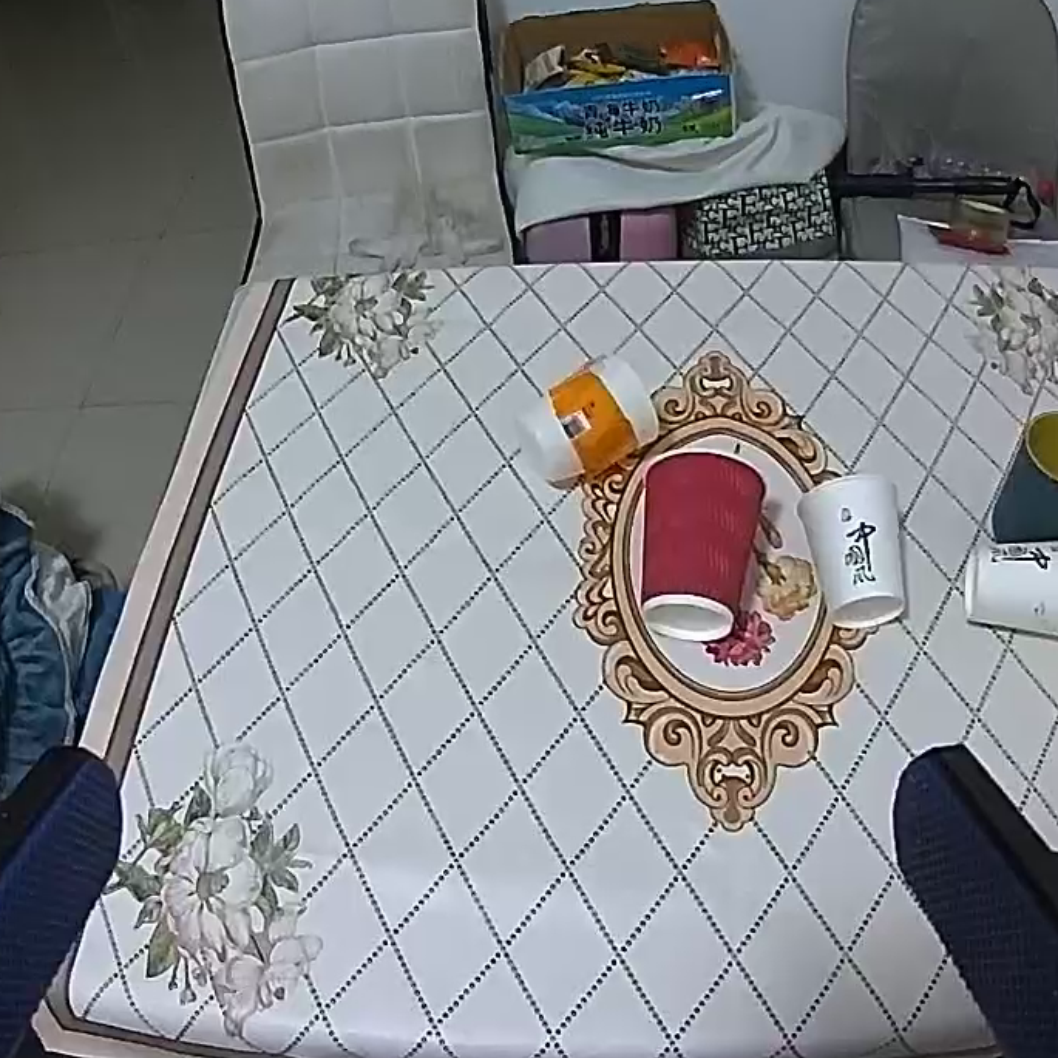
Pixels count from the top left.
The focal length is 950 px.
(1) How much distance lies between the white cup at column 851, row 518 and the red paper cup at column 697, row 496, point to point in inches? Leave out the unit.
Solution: 4.4
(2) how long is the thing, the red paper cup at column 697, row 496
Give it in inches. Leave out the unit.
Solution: 5.1
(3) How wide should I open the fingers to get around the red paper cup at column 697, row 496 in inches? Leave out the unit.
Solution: 3.0
